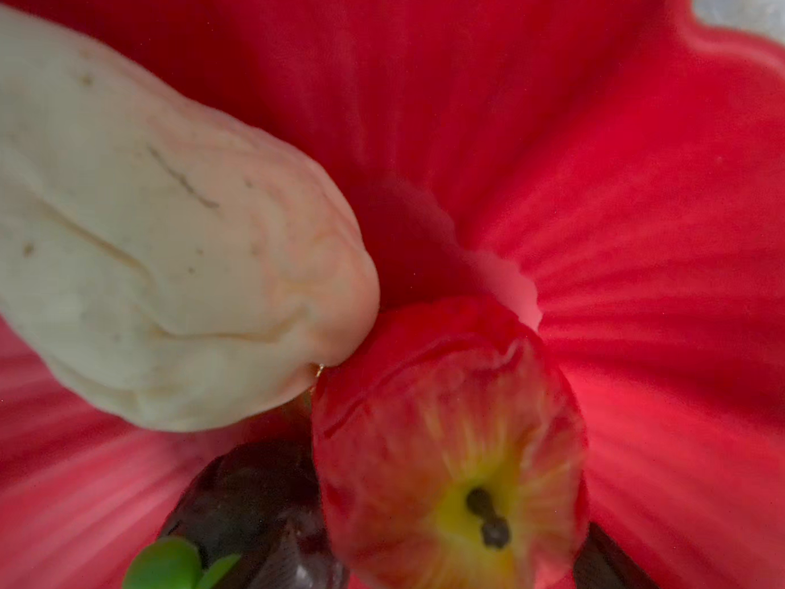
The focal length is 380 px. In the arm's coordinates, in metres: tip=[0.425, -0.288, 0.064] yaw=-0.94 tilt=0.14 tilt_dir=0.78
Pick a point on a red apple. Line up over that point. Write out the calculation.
Red apple: pixel (450, 441)
Where the gripper would land: (429, 541)
Gap right in the image ≈ 0.004 m
Gap up in the image ≈ 0.033 m
Image right, in the arm's axes = (cos(yaw), sin(yaw)) = (cos(-0.94), sin(-0.94)) = (0.590, -0.808)
Image up, in the arm's axes = (-sin(yaw), cos(yaw)) = (0.808, 0.590)
Move = gap right × image right + gap up × image up = 0.004 × (0.590, -0.808) + 0.033 × (0.808, 0.590) = (0.029, 0.016) m
Goal = tip + move = (0.425, -0.288) + (0.029, 0.016) = (0.454, -0.272) m
Length of the move = √(0.029² + 0.016²) = 0.033 m
Lined up to begin with (within 0.02 m)? 0.033 ≥ 0.02, so no
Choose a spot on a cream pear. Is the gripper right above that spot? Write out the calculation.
Cream pear: pixel (131, 221)
Where the gripper would land: (429, 541)
Gap right in the image ≈ -0.046 m
Gap up in the image ≈ 0.072 m
Image right, in the arm's axes = (cos(yaw), sin(yaw)) = (cos(-0.94), sin(-0.94)) = (0.590, -0.808)
Image up, in the arm's axes = (-sin(yaw), cos(yaw)) = (0.808, 0.590)
Move = gap right × image right + gap up × image up = -0.046 × (0.590, -0.808) + 0.072 × (0.808, 0.590) = (0.031, 0.080) m
Goal = tip + move = (0.425, -0.288) + (0.031, 0.080) = (0.456, -0.208) m
Length of the move = √(0.031² + 0.080²) = 0.086 m
Lined up (within 0.02 m)? 0.086 ≥ 0.02, so no
